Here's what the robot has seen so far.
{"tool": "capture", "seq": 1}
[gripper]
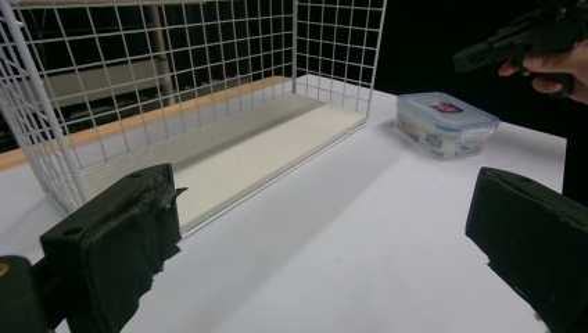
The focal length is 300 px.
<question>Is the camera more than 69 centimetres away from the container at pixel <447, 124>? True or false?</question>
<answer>false</answer>
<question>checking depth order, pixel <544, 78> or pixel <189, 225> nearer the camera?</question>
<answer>pixel <189, 225></answer>
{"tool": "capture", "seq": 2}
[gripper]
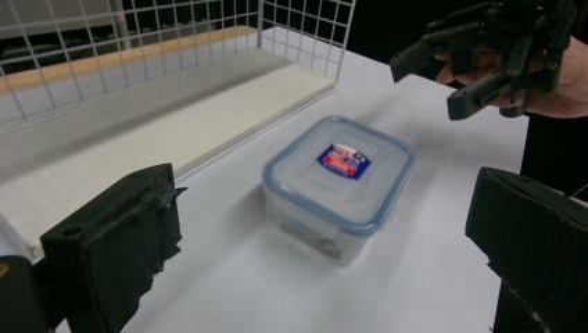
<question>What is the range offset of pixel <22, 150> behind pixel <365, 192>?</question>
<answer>about 3.7 centimetres</answer>
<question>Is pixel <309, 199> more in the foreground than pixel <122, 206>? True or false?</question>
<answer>false</answer>
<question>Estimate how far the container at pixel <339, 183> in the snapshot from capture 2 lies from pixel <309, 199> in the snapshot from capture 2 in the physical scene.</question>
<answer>about 2.7 centimetres</answer>
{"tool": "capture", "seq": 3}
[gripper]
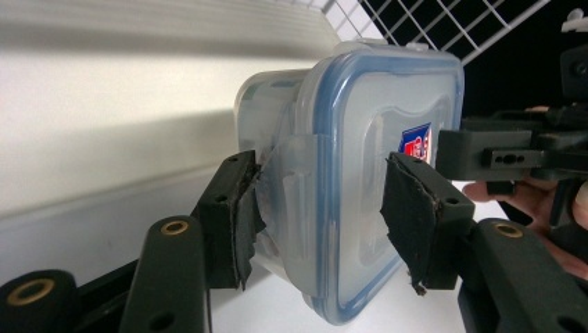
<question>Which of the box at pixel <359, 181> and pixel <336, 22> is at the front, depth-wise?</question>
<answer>the box at pixel <359, 181></answer>
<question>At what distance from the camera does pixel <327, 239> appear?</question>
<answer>about 8.9 centimetres</answer>
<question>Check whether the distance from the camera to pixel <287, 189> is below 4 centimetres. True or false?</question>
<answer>false</answer>
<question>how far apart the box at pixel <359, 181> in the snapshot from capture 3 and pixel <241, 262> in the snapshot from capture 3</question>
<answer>about 4.5 centimetres</answer>
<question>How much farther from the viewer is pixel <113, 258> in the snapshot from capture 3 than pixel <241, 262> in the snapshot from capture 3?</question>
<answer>about 5.6 centimetres</answer>
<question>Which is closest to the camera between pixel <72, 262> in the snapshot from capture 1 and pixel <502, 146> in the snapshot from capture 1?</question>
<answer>pixel <72, 262> in the snapshot from capture 1</answer>
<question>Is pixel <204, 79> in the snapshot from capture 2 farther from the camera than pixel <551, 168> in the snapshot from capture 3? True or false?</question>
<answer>true</answer>
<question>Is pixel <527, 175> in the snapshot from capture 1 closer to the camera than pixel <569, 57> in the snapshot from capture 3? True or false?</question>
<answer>false</answer>
